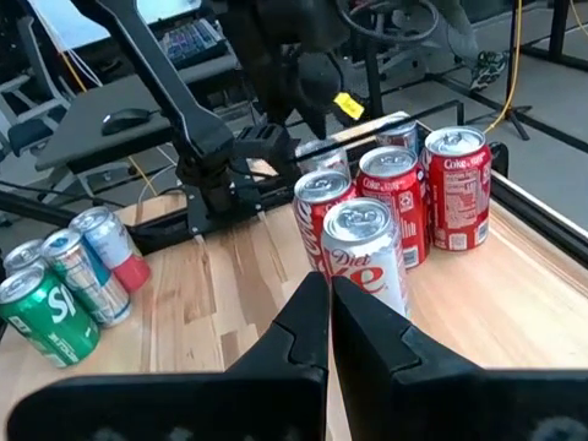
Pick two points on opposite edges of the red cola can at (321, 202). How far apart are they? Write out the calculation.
Real span ~ 8.2 cm
Edge pixels: (306, 249), (332, 170)
Apparent span = sqrt((332 - 306)**2 + (249 - 170)**2) = 83 px
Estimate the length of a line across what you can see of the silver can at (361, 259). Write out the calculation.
Real span ~ 5.8 cm
Edge pixels: (329, 264), (400, 254)
Apparent span = sqrt((400 - 329)**2 + (264 - 254)**2) = 72 px
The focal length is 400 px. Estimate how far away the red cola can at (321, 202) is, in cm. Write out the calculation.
Distance = focal length * real span / apparent span = 400 * 8.2 / 83 = 39.5 cm
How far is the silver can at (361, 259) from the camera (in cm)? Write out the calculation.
Distance = focal length * real span / apparent span = 400 * 5.8 / 72 = 32.2 cm
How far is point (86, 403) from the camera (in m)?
0.04
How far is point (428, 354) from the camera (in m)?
0.06
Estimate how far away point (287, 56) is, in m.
0.40
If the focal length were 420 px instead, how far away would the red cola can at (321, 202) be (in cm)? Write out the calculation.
Distance = focal length * real span / apparent span = 420 * 8.2 / 83 = 41.5 cm
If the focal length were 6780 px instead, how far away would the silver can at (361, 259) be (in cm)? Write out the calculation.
Distance = focal length * real span / apparent span = 6780 * 5.8 / 72 = 546.2 cm
